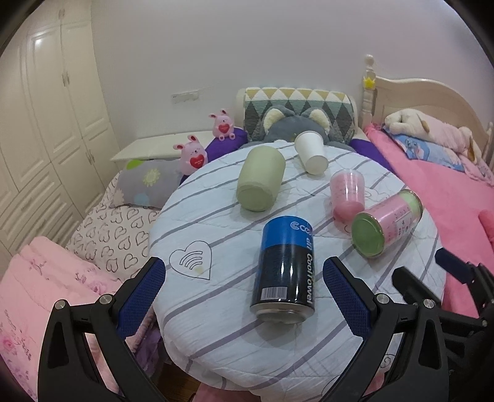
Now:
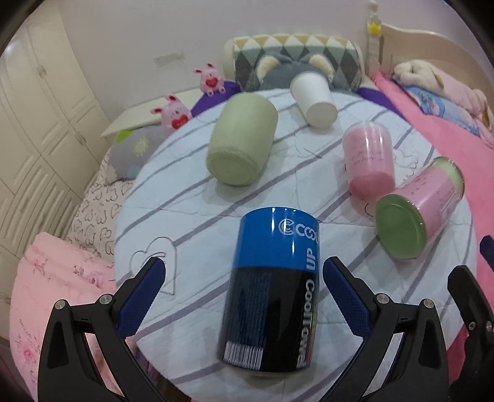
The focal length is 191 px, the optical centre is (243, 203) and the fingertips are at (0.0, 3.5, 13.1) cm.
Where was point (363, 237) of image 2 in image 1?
[343, 245]
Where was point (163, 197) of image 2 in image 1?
[197, 214]
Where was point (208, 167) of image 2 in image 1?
[237, 195]
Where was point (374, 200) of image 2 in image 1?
[351, 221]
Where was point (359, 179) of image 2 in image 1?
[340, 207]
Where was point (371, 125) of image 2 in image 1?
[350, 171]
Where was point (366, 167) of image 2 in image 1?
[345, 198]
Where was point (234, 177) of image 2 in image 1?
[255, 204]
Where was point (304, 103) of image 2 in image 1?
[304, 155]
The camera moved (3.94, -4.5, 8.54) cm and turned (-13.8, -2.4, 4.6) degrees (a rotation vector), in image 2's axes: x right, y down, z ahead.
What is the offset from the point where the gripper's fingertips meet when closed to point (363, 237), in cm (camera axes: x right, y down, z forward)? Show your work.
In image 1: (343, 245)
Lens distortion: significant, but it mostly cancels in the depth
With the camera's turn undone = (343, 245) rotated by (13.8, 2.4, -4.6) degrees = (353, 190)
Disparity in y = 190 − 237 = -47 px
Pixels from centre = 190 − 203 = -13 px
Depth = (focal length × move down − pixels from centre × move ahead) / disparity = (191 × (-4.5) − (-13) × 8.54) / (-47) = (-859.5 − (-111.02)) / (-47) = -748.48 / (-47) = 15.9 cm
Right of the camera ≈ 11.9 cm
Down from the camera ≈ 3.3 cm
From the fingertips = (right, down, depth) − fingertips = (11.9, 3.3, 15.9) − (0.0, 3.5, 13.1) = (11.9, -0.2, 2.8) cm
Is that point where the fingertips would close? no
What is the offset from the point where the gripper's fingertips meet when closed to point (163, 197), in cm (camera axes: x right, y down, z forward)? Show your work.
In image 1: (197, 214)
Lens distortion: too large to triangulate
Depth ≈ 23.4 cm
Right of the camera ≈ -10.4 cm
Down from the camera ≈ -0.8 cm
From the fingertips = (right, down, depth) − fingertips = (-10.4, -0.8, 23.4) − (0.0, 3.5, 13.1) = (-10.4, -4.3, 10.3) cm
Is that point where the fingertips would close? no
